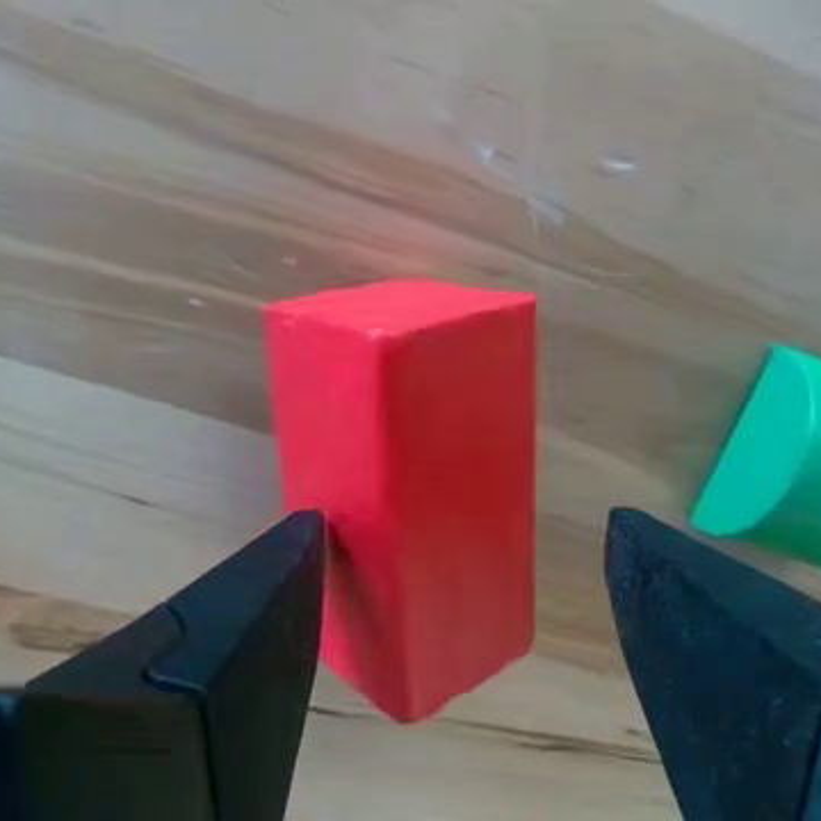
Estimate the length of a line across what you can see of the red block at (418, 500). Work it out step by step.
Physical size ~ 4.0 cm
Endpoints: (286, 508), (534, 493)
Apparent size = sqrt((534 - 286)**2 + (508 - 493)**2) = 248 px
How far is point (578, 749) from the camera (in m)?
0.17
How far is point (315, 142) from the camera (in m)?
0.12
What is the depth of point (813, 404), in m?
0.13
